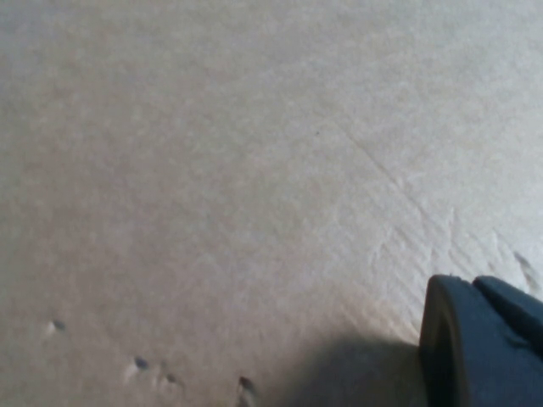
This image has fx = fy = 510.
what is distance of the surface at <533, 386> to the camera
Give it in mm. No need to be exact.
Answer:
75 mm
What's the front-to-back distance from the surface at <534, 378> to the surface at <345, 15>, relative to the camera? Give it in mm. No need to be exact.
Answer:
87 mm
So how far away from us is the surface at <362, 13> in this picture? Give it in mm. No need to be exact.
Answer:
166 mm
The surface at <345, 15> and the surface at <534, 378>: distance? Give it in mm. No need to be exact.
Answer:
124 mm
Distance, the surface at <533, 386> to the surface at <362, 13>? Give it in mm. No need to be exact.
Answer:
127 mm
